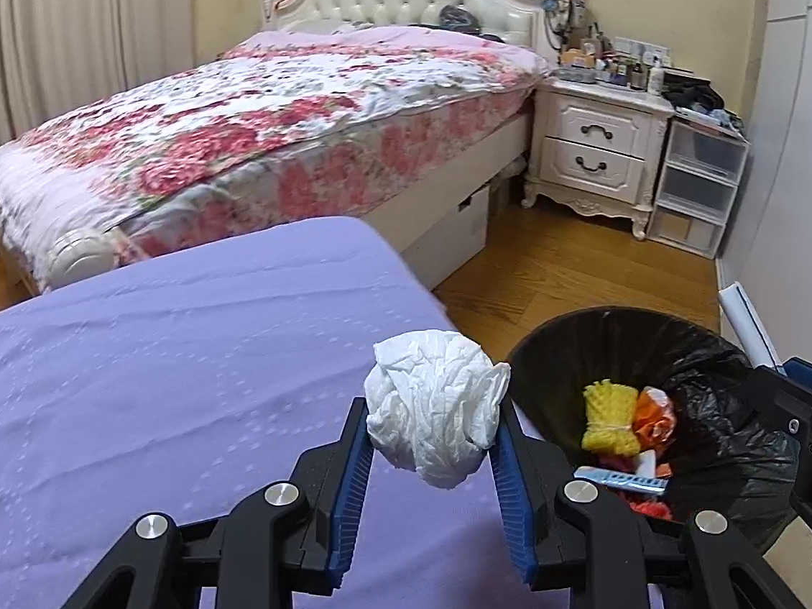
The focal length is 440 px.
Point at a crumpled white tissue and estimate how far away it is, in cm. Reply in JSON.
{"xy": [435, 406], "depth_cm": 10.2}
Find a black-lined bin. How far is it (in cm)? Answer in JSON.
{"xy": [697, 392], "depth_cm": 36.7}
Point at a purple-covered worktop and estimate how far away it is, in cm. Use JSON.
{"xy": [63, 392], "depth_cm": 20.9}
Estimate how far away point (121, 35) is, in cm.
188.0
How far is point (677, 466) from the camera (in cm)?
35.8
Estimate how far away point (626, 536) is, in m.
0.061
